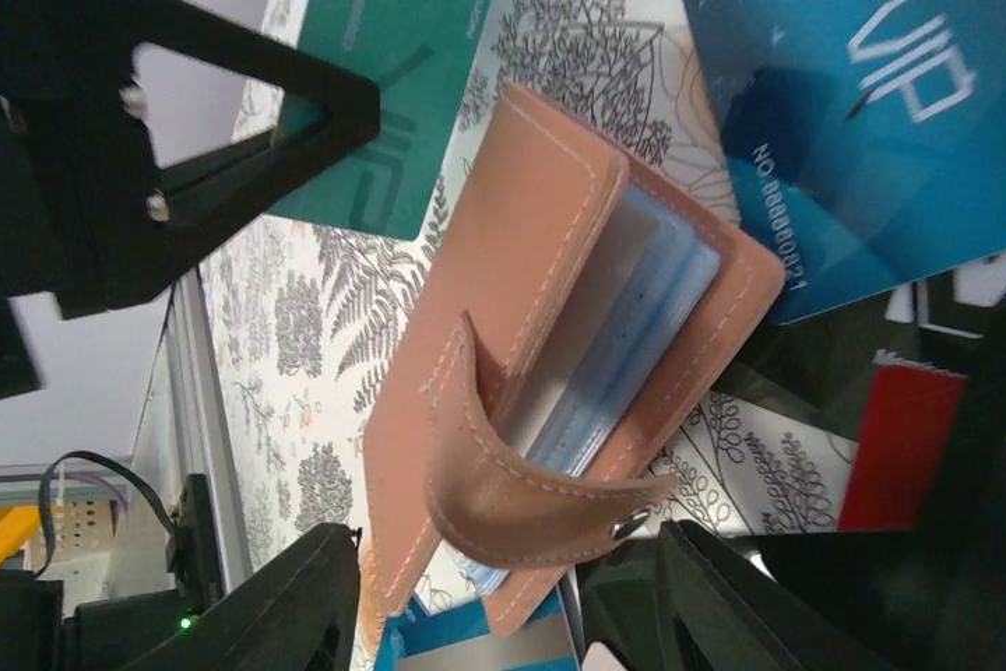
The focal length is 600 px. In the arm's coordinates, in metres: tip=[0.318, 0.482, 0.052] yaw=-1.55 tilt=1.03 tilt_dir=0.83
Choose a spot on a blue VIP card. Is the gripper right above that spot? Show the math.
Blue VIP card: pixel (904, 105)
Going straight down, the gripper lands at: (513, 554)
Gap right in the image ≈ 0.052 m
Gap up in the image ≈ 0.065 m
Image right, in the arm's axes = (cos(yaw), sin(yaw)) = (cos(-1.55), sin(-1.55)) = (0.021, -1.000)
Image up, in the arm's axes = (-sin(yaw), cos(yaw)) = (1.000, 0.021)
Move = gap right × image right + gap up × image up = 0.052 × (0.021, -1.000) + 0.065 × (1.000, 0.021) = (0.066, -0.051) m
Goal = tip + move = (0.318, 0.482) + (0.066, -0.051) = (0.384, 0.431) m
Distance to move = √(0.066² + (-0.051)²) = 0.083 m
Lined up (within 0.02 m)? 0.083 ≥ 0.02, so no
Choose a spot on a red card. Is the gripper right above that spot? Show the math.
Red card: pixel (915, 394)
Going straight down, the gripper lands at: (513, 554)
Gap right in the image ≈ 0.047 m
Gap up in the image ≈ 0.023 m
Image right, in the arm's axes = (cos(yaw), sin(yaw)) = (cos(-1.55), sin(-1.55)) = (0.021, -1.000)
Image up, in the arm's axes = (-sin(yaw), cos(yaw)) = (1.000, 0.021)
Move = gap right × image right + gap up × image up = 0.047 × (0.021, -1.000) + 0.023 × (1.000, 0.021) = (0.024, -0.047) m
Goal = tip + move = (0.318, 0.482) + (0.024, -0.047) = (0.342, 0.435) m
Distance to move = √(0.024² + (-0.047)²) = 0.053 m
Lined up (within 0.02 m)? 0.053 ≥ 0.02, so no
